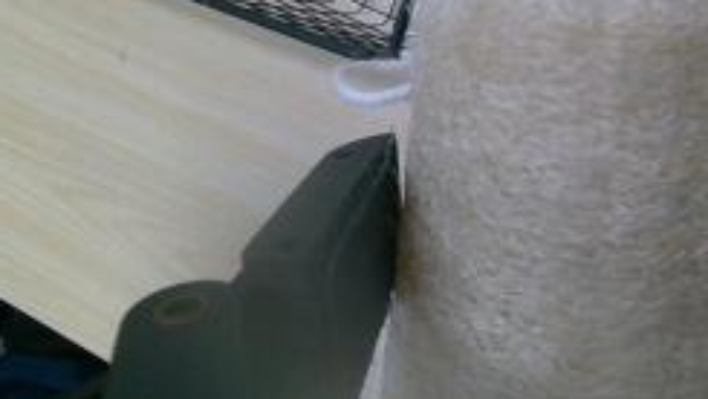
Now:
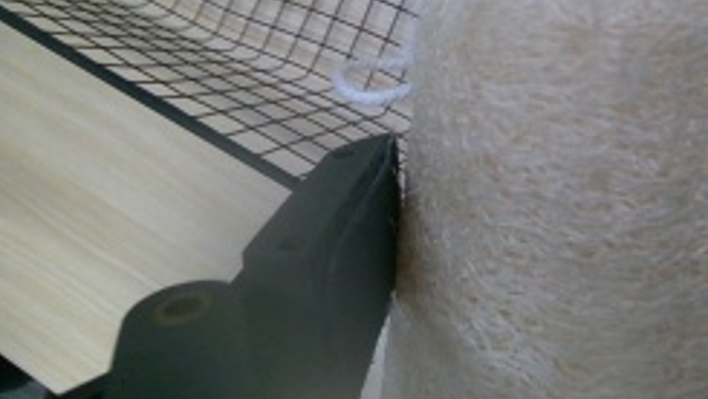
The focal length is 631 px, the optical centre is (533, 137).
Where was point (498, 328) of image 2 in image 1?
moved
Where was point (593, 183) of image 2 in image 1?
moved
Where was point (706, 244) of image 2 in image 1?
moved
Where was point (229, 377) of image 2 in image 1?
on the gripper
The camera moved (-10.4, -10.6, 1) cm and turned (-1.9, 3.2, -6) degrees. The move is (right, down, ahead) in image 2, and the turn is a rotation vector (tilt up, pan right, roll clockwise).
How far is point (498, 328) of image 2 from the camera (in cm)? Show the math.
Same point in image 1: it moved, so can't triangulate
Depth by eye ≈ 7.4 cm
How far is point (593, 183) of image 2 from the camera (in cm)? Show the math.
Same point in image 1: it moved, so can't triangulate
Depth by eye ≈ 7.0 cm
